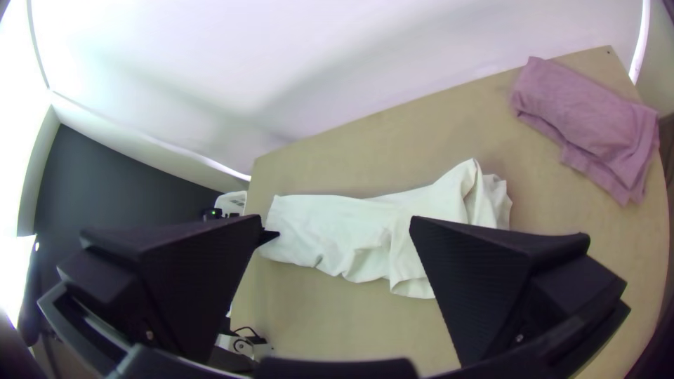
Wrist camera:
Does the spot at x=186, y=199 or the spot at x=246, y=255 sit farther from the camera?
The spot at x=186, y=199
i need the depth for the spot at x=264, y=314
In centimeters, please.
About 60 centimetres
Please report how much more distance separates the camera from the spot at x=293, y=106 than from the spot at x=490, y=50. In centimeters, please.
About 30 centimetres
